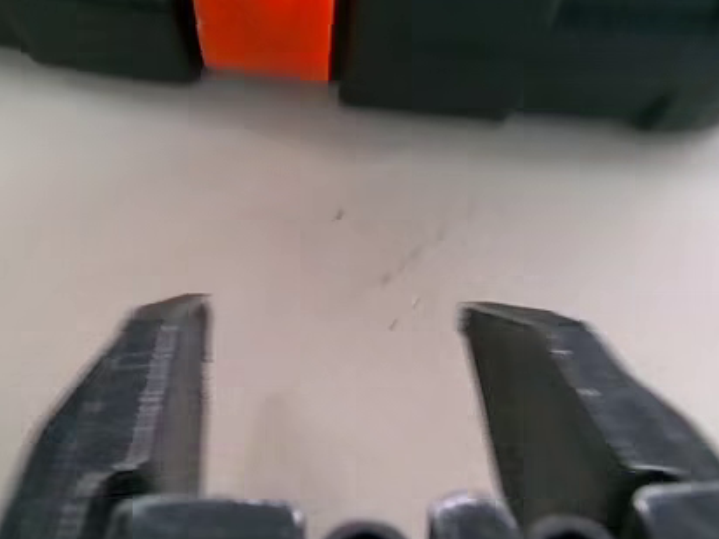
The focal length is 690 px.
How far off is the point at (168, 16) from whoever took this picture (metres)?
about 0.134 m
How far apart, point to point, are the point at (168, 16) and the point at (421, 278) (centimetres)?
about 7.3 cm
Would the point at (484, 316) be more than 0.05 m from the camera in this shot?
yes
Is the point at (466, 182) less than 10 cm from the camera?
no
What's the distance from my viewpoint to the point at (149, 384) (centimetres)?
about 6.8 cm
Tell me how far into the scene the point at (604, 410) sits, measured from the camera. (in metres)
about 0.070 m
